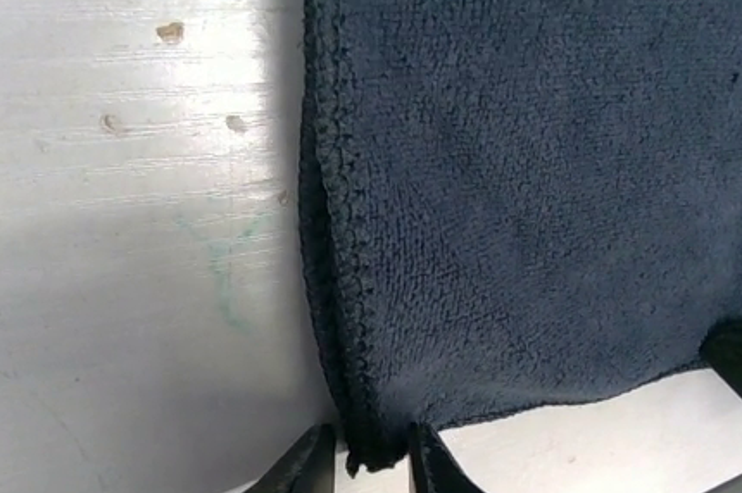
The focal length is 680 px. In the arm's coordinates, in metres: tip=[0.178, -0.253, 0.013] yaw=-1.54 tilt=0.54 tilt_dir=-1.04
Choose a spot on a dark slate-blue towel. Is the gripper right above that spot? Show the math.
Dark slate-blue towel: pixel (572, 100)
Going straight down, the gripper lands at: (371, 431)
Gap right in the image ≈ 0.045 m
Gap up in the image ≈ 0.067 m
Image right, in the arm's axes = (cos(yaw), sin(yaw)) = (cos(-1.54), sin(-1.54)) = (0.031, -1.000)
Image up, in the arm's axes = (-sin(yaw), cos(yaw)) = (1.000, 0.031)
Move = gap right · image right + gap up · image up = 0.045 · (0.031, -1.000) + 0.067 · (1.000, 0.031) = (0.068, -0.043) m
New position = tip + move = (0.178, -0.253) + (0.068, -0.043) = (0.246, -0.296) m
Length of the move = √(0.068² + (-0.043)²) = 0.080 m
Lined up (within 0.02 m)? 0.080 ≥ 0.02, so no
